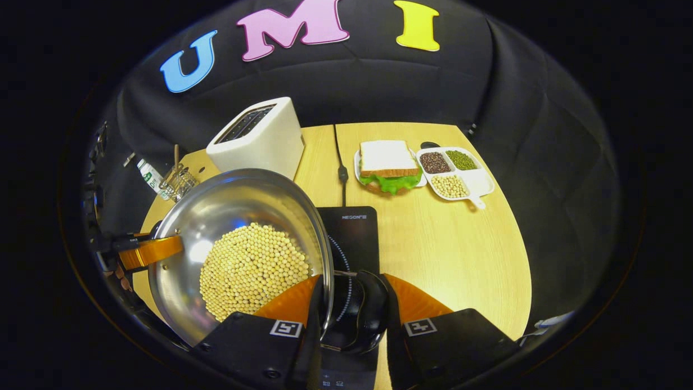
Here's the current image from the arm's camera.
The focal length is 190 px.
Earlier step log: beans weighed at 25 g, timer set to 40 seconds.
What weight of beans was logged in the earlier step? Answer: The logged weight of the beans was 25 g.
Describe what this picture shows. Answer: A wide-angle view shows a gripper by a metal pan of yellowish beans and a black cooktop on a wooden table, with a white toaster-like appliance, a sandwich and a divided dish of beans behind, and colorful letters on a dark backdrop.
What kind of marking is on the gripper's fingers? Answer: They carry square black-and-white tags that look like fiducial markers.
How far is the black induction cooktop @ (x=355, y=227) from me, looking through this camera? Answer: 9.6 in
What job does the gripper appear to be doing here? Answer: It seems to be handling a metal pan full of soybeans at the cooktop.
